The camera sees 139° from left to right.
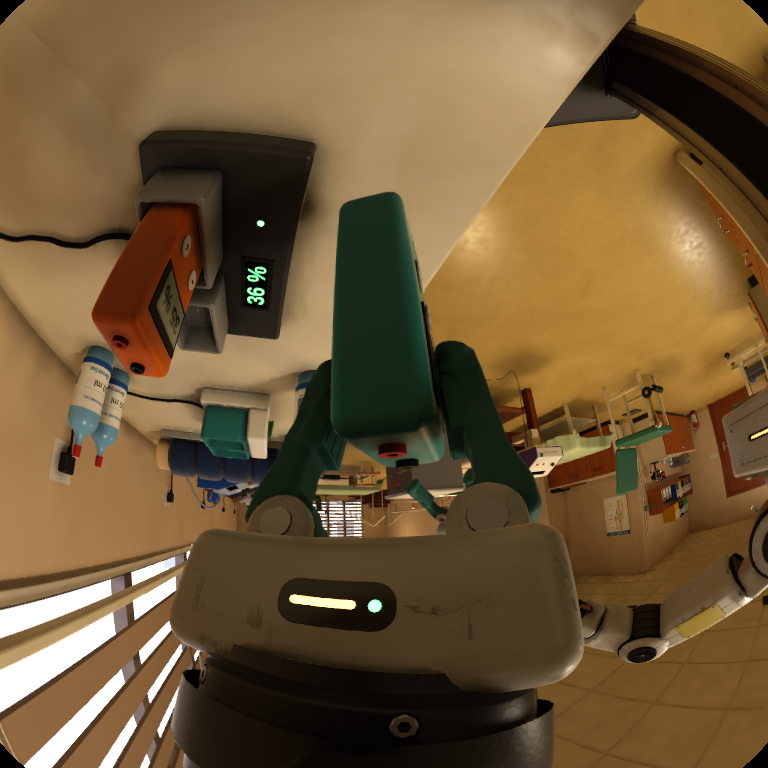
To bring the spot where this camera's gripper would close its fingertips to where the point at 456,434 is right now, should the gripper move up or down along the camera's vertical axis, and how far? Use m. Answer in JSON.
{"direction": "down", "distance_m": 0.018}

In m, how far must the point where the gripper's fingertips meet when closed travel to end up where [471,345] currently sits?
2.103

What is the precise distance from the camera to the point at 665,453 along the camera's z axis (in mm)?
3759

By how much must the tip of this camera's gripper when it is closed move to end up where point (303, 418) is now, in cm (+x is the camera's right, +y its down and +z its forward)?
(-3.2, 1.5, -1.8)

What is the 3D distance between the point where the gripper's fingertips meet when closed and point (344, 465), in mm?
6277

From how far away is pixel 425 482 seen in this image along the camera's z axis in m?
2.259

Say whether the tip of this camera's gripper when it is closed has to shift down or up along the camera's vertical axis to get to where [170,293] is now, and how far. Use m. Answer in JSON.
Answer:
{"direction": "up", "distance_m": 0.044}

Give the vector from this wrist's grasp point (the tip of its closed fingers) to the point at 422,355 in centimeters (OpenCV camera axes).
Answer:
(0.7, -0.5, -3.4)

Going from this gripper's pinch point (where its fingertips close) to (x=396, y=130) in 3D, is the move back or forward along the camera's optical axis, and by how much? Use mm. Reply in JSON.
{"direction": "forward", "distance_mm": 34}

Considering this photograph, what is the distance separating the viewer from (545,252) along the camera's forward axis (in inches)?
51.77

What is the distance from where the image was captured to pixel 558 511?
17.168 ft

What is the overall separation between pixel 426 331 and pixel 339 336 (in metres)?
0.027

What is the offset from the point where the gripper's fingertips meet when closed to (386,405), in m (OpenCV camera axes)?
(-0.004, 0.009, -0.040)

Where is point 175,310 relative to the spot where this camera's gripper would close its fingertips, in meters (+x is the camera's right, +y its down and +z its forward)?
(-0.122, -0.038, 0.026)

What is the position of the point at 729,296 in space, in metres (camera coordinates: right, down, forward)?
(2.793, -0.707, 1.378)

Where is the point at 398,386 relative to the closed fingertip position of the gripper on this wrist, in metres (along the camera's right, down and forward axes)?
(0.000, 0.004, -0.039)

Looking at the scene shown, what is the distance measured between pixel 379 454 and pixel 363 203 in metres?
0.104

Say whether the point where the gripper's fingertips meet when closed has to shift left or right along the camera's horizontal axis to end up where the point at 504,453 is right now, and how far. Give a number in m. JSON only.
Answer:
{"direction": "right", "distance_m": 0.026}

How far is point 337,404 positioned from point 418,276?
5.9cm

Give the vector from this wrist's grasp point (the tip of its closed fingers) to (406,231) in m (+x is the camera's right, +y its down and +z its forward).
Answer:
(0.004, -0.056, -0.010)
